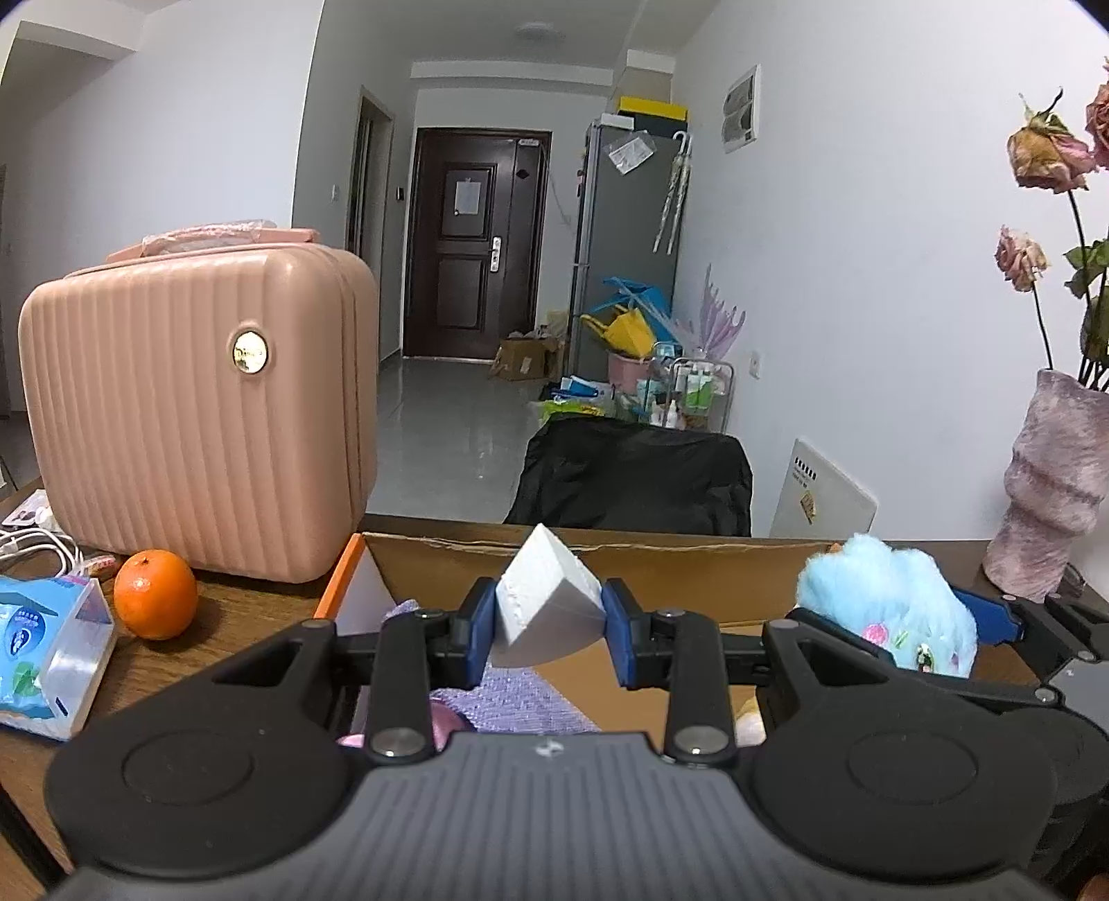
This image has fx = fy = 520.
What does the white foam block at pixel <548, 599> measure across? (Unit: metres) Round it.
0.03

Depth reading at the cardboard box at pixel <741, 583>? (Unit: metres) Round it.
0.33

